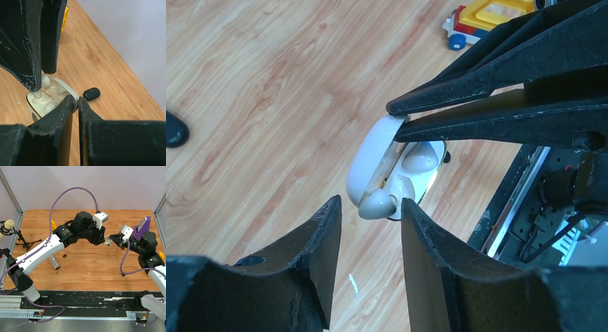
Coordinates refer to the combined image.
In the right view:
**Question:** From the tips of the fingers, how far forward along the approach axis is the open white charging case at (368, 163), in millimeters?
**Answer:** 11 millimeters

